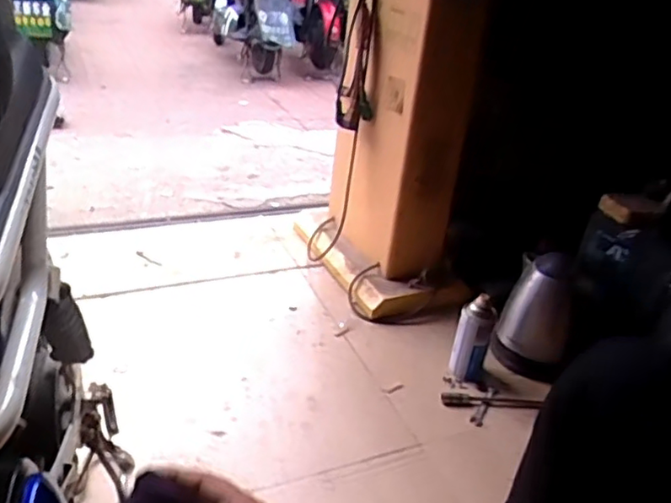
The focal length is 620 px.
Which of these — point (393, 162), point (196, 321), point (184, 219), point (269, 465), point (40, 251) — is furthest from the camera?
point (184, 219)

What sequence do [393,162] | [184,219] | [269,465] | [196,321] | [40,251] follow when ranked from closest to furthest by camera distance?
[40,251] → [269,465] → [196,321] → [393,162] → [184,219]

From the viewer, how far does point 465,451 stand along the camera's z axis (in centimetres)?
105.3

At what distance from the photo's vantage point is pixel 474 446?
1063 millimetres

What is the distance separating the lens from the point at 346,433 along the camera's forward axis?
3.475 feet

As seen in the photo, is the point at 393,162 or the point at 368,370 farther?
the point at 393,162

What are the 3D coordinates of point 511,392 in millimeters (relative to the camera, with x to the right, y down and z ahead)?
(341, 274, 1203)

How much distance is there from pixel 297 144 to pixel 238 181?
0.60 metres

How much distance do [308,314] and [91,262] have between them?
1.669ft

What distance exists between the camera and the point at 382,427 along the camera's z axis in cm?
107.7

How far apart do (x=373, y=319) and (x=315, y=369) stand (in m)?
0.21

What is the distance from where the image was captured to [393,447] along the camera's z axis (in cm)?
104.1

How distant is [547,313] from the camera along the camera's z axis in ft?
3.96

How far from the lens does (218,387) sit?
111.9cm

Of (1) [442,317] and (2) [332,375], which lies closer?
(2) [332,375]

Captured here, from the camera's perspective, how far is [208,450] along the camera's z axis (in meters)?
0.99

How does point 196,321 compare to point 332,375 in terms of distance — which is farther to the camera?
point 196,321

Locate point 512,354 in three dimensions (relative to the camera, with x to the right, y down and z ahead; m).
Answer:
(0.359, 0.207, 1.257)

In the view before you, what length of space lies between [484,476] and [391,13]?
2.832 ft

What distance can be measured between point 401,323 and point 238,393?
402 millimetres

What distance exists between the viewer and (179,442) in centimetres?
99.9

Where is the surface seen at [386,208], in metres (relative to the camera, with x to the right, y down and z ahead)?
(0.131, -0.110, 1.599)

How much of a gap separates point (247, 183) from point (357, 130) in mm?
786
